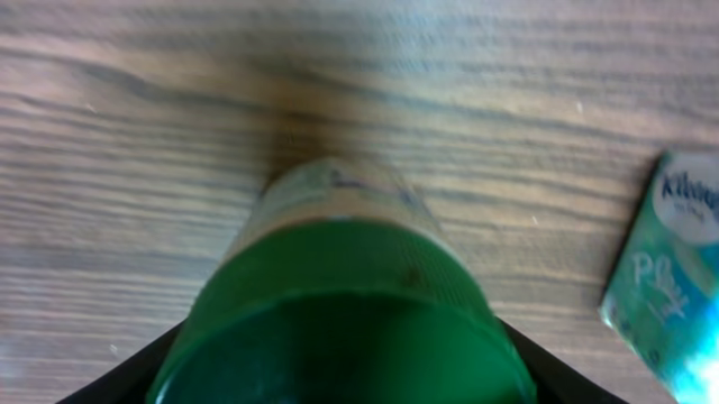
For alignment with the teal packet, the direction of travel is right.
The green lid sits 0.04 m from the gripper's fingertips.
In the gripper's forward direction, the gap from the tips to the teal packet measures 0.03 m.
